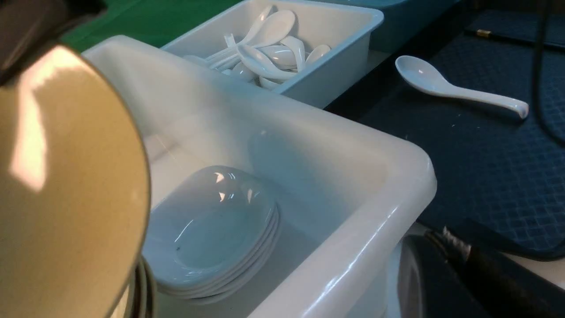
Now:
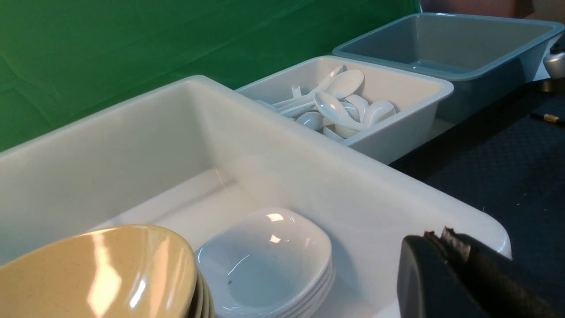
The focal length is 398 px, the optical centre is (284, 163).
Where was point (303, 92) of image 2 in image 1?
[236, 40]
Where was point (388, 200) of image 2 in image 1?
[315, 143]
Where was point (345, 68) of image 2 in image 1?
[275, 8]
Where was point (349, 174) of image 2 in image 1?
[276, 122]
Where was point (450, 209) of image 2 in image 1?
[372, 143]
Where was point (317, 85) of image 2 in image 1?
[248, 30]
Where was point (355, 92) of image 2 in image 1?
[289, 34]
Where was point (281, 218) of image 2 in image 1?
[221, 176]
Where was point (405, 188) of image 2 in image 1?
[329, 129]
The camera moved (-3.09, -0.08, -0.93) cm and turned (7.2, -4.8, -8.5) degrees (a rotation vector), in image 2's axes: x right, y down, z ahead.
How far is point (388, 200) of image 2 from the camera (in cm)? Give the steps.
In image 1: (315, 143)
Lens distortion: small
Without the rotation = (315, 143) rotated by (-7.2, 4.8, 8.5) degrees = (348, 200)
Parallax in x = 348 - 388 = -40 px
Pixels from centre = 348 - 284 = 64 px
Depth = (focal length × move right - pixels from centre × move ahead) / parallax = (398 × (-3.09) - 64 × (-0.93)) / (-40) = (-1229.82 - (-59.52)) / (-40) = -1170.3 / (-40) = 29.3 cm
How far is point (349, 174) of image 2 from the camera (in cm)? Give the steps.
In image 1: (276, 122)
Lens distortion: small
Without the rotation = (276, 122) rotated by (-7.2, 4.8, 8.5) degrees = (312, 174)
Parallax in x = 312 - 349 = -37 px
Pixels from centre = 312 - 284 = 28 px
Depth = (focal length × move right - pixels from centre × move ahead) / parallax = (398 × (-3.09) - 28 × (-0.93)) / (-37) = (-1229.82 - (-26.04)) / (-37) = -1203.78 / (-37) = 32.5 cm
